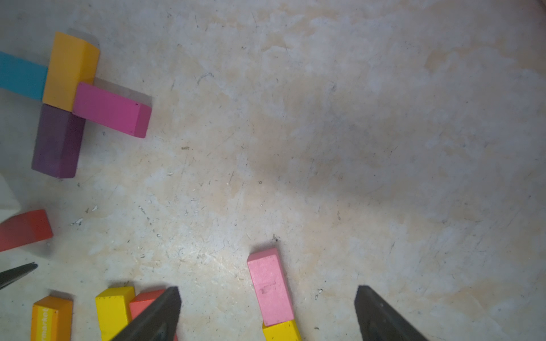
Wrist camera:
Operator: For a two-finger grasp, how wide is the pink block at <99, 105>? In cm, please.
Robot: Around 2.7 centimetres
